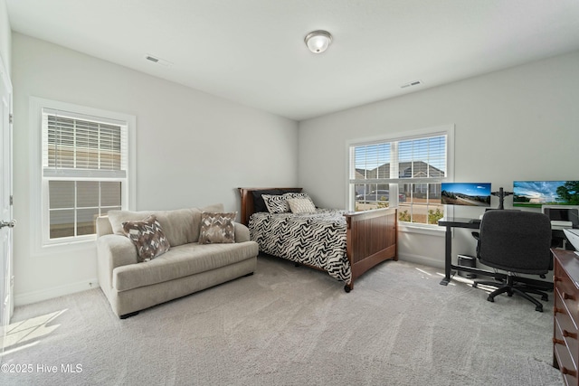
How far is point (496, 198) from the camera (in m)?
2.867
